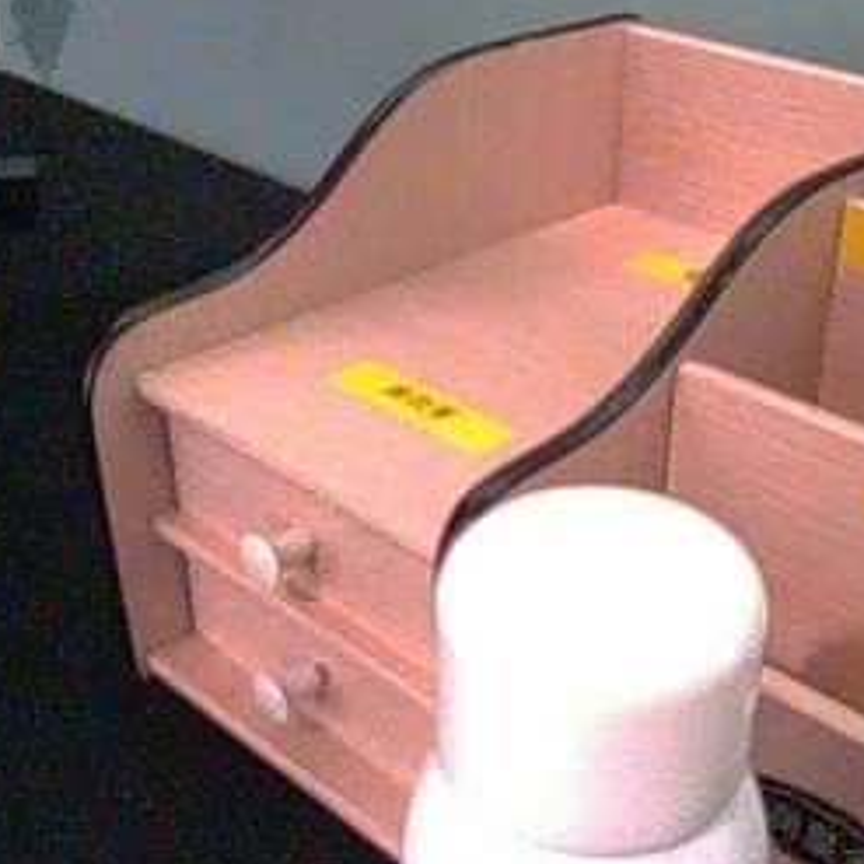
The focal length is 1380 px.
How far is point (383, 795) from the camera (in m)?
0.310
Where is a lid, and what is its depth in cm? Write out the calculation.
Pixel: (603, 613)
Edge pixels: (599, 487), (599, 851)
Size in the image = 851 − 487 = 364 px
True size ≈ 4.0 cm
Depth = focal length × true size ÷ size in the image = 1380 × 4.0 ÷ 364 = 15.2 cm
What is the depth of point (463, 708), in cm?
14.5
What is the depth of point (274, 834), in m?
0.309
